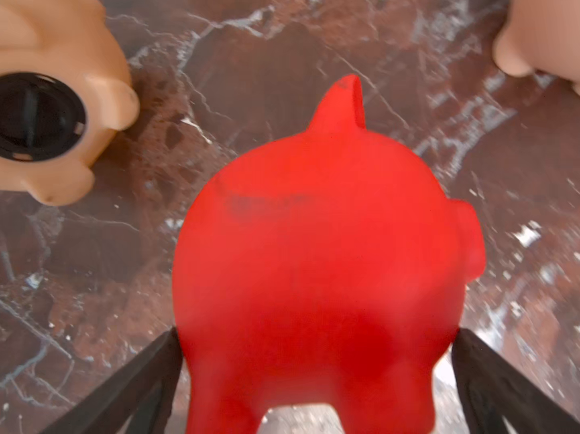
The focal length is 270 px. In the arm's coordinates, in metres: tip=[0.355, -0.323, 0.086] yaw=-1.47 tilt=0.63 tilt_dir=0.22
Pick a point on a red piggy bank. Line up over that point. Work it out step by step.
Red piggy bank: pixel (318, 265)
Spot straight below the gripper: (314, 344)
Error right in the picture ≈ 0.003 m
Error up in the picture ≈ 0.028 m
Picture right, in the arm's axes = (cos(yaw), sin(yaw)) = (cos(-1.47), sin(-1.47)) = (0.101, -0.995)
Picture up, in the arm's axes = (-sin(yaw), cos(yaw)) = (0.995, 0.101)
Move = error right × picture right + error up × picture up = 0.003 × (0.101, -0.995) + 0.028 × (0.995, 0.101) = (0.028, 0.000) m
New position = tip + move = (0.355, -0.323) + (0.028, 0.000) = (0.383, -0.323) m
Length of the move = √(0.028² + 0.000²) = 0.028 m
Lined up before moving (within 0.02 m)? 0.028 ≥ 0.02, so no
